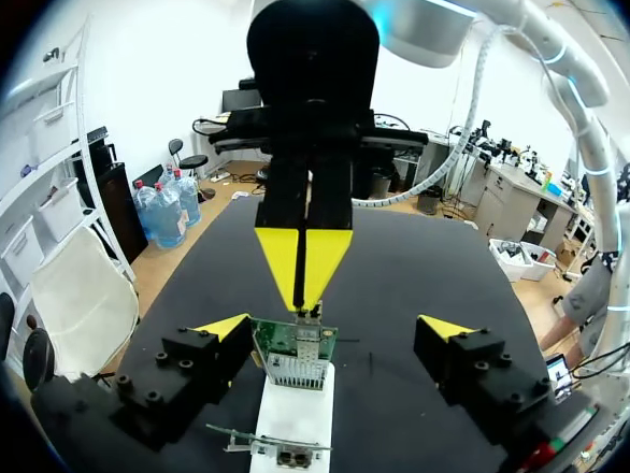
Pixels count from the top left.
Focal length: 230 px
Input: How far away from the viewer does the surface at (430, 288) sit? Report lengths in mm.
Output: Roughly 356 millimetres from the viewpoint.
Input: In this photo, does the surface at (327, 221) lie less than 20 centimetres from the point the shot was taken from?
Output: yes
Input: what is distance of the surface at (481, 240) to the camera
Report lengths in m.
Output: I'd estimate 0.486 metres.
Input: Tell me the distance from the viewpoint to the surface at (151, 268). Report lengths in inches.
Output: Close to 52.6 inches.
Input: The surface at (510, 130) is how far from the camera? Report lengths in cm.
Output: Approximately 190.2 centimetres.
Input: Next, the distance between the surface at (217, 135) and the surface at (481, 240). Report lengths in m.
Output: Around 0.624 metres, point to point.
